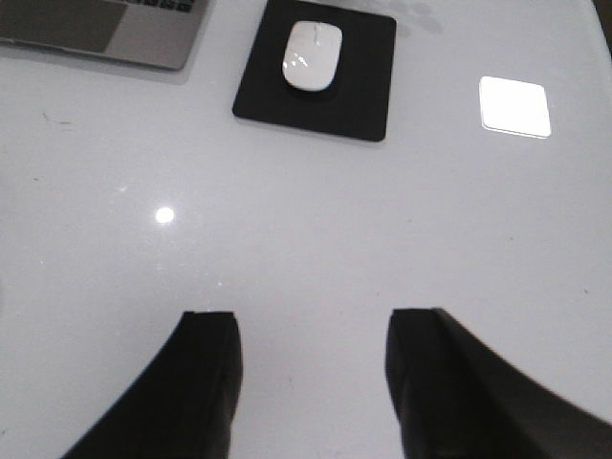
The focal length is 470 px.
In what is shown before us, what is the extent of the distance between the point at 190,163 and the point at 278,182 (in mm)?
86

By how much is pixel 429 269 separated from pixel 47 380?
0.32m

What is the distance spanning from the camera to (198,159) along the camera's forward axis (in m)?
0.46

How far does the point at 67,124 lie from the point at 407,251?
1.141 feet

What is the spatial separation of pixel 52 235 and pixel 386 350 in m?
0.37

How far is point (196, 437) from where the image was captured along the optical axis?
7.3 centimetres

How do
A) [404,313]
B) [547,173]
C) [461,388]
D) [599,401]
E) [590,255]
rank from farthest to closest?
[547,173], [590,255], [599,401], [404,313], [461,388]

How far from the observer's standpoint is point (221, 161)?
458 mm

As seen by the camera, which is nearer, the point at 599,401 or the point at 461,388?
the point at 461,388

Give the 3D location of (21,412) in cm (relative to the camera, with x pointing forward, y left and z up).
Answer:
(33.1, 19.7, -13.5)

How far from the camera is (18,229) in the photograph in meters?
0.40

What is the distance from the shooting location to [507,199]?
1.540 feet

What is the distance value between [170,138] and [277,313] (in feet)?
0.68

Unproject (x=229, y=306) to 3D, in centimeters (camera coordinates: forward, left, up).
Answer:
(38.5, 6.0, -7.2)

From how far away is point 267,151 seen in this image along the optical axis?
470 mm

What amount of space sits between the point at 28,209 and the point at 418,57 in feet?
1.46

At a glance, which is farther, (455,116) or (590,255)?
(455,116)

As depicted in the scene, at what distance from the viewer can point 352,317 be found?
39.0cm

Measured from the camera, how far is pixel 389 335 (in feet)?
0.36

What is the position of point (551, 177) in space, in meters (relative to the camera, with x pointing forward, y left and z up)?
(0.490, -0.256, 0.043)

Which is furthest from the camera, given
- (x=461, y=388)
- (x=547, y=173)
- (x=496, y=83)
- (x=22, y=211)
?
(x=496, y=83)

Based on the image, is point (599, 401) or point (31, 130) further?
point (31, 130)

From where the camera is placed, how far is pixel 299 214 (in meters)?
0.44
